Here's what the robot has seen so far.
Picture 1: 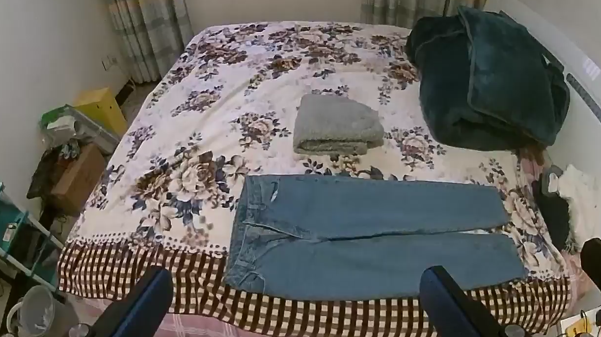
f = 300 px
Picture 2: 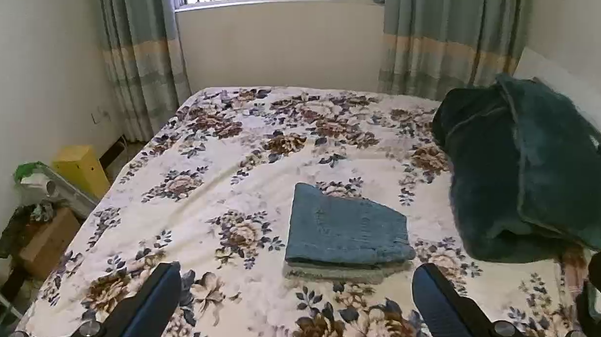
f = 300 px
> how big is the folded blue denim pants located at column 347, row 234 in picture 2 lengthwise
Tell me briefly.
28.9cm end to end.
